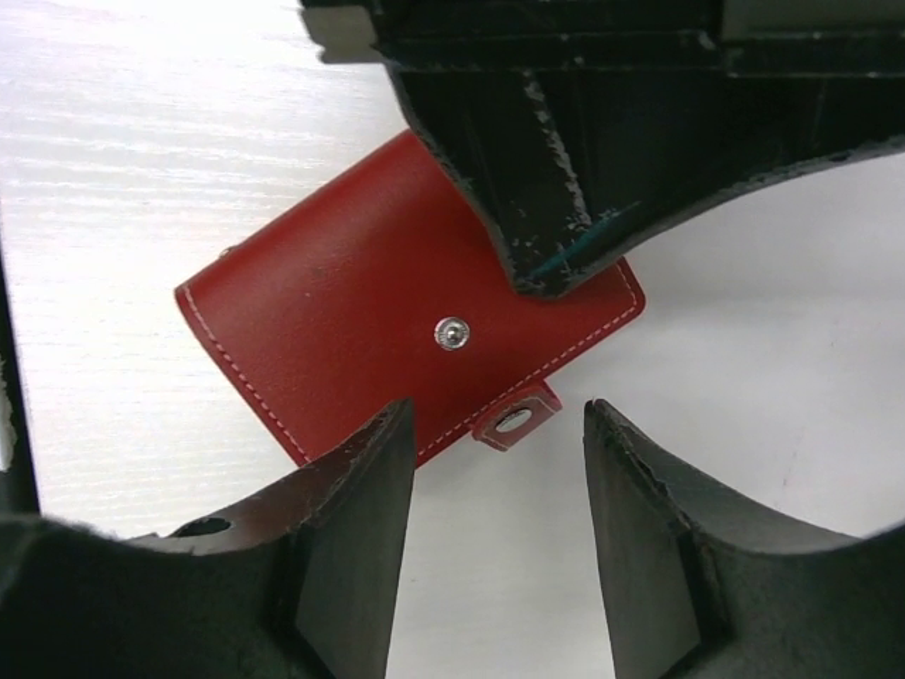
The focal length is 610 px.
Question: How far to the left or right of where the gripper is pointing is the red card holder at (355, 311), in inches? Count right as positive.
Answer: -1.4

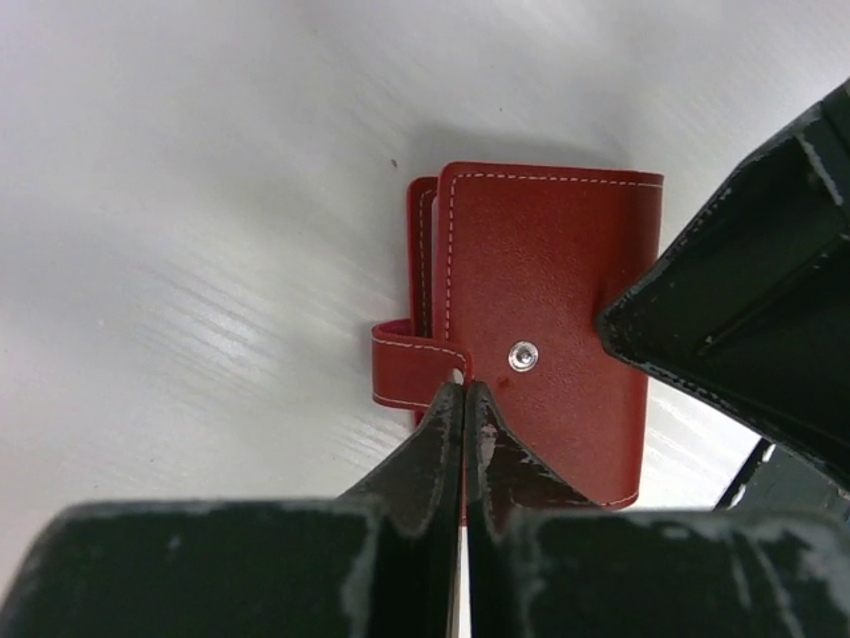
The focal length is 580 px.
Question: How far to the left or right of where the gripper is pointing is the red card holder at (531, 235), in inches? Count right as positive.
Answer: 0.7

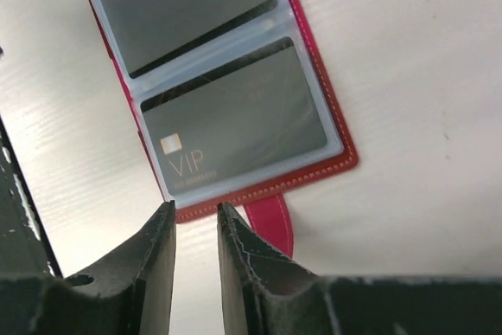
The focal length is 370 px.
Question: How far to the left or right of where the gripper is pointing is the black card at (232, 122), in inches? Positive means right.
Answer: 0.7

